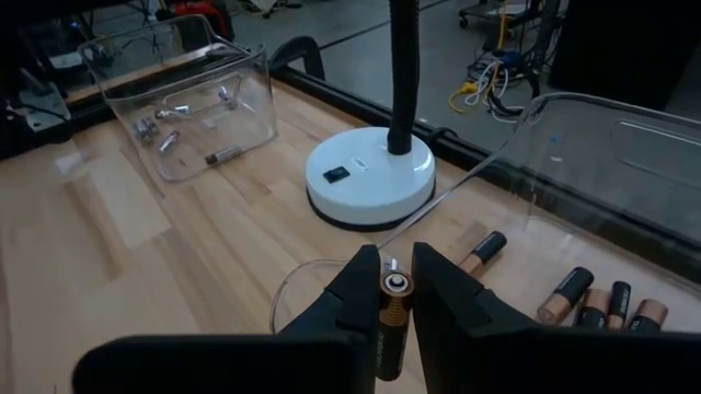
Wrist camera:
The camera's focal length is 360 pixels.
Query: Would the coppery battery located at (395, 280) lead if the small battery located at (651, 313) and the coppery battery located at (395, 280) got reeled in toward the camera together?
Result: yes
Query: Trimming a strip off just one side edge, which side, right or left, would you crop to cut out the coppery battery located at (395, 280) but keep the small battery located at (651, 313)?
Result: left
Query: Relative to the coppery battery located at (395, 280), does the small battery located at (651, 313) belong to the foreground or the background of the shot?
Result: the background
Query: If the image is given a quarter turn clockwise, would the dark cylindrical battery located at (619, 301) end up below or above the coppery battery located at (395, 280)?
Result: below
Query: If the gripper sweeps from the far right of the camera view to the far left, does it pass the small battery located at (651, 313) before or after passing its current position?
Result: before
